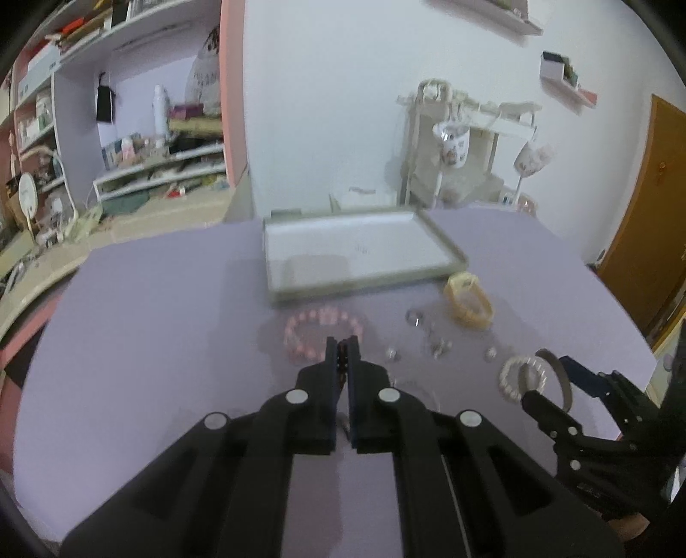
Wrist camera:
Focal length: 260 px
**Question:** What is the depth value of the point at 441,333?
**Answer:** 12.0 inches

**Question:** What is the depth value of the point at 237,361?
**Answer:** 10.3 inches

**Question:** What is the depth value of the point at 509,183?
**Answer:** 39.4 inches

**Question:** What is the depth value of the point at 148,438?
**Answer:** 6.9 inches

**Question:** What is the depth value of the point at 290,252?
**Answer:** 16.1 inches

**Question:** What is the depth value of the point at 179,173?
**Answer:** 23.7 inches

**Question:** So how far is the point at 179,173 from the point at 290,252?
**Answer:** 19.7 inches

